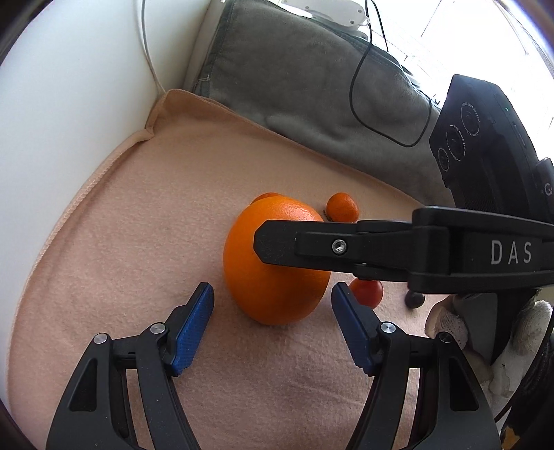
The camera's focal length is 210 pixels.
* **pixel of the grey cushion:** 312,80
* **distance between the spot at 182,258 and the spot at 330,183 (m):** 0.213
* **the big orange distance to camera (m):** 0.096
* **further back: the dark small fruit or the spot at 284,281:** dark small fruit
